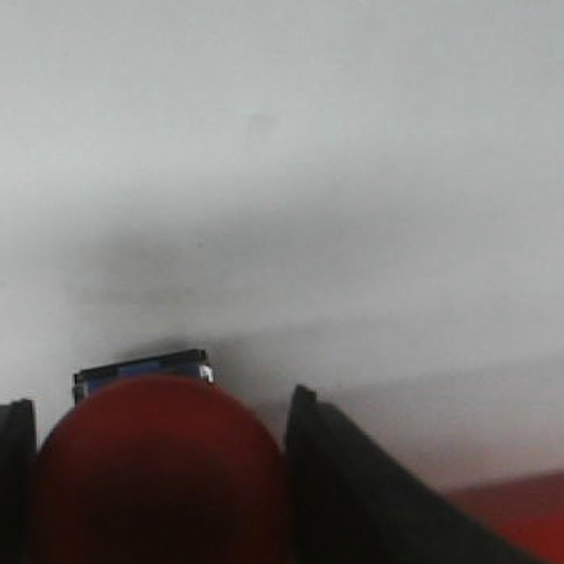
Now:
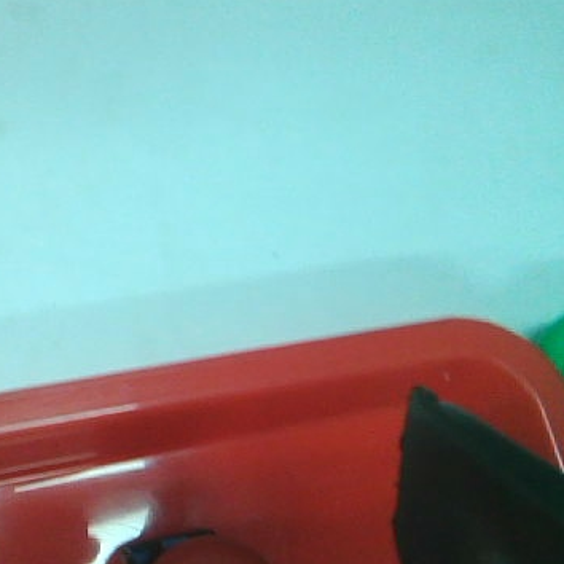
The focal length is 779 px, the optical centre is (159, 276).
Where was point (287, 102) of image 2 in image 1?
out of view
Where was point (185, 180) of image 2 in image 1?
[521, 187]
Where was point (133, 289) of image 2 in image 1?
[445, 354]
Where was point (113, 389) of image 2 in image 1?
hidden
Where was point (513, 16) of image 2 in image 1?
out of view
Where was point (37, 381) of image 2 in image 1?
hidden
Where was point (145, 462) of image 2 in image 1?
out of view
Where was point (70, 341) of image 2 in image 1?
hidden
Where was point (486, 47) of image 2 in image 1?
out of view
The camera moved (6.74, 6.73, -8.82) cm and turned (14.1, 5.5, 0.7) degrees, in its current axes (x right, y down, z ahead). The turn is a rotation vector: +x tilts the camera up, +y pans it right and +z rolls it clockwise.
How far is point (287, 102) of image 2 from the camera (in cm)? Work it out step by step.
Same point in image 1: out of view, so can't triangulate
Depth by eye ≈ 32.8 cm
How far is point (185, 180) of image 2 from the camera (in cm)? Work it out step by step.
Same point in image 1: (521, 187)
Lens distortion: small
With the camera's turn undone = (521, 187) rotated by (-14.1, -5.5, -0.7) degrees = (434, 376)
Parallax in x = 434 - 185 = 249 px
Pixels from centre = 434 - 159 = 275 px
Depth = (focal length × move right - pixels from centre × move ahead) / parallax = (779 × 6.74 - 275 × (-8.82)) / 249 = (5250.46 - (-2425.5)) / 249 = 7675.96 / 249 = 30.8 cm
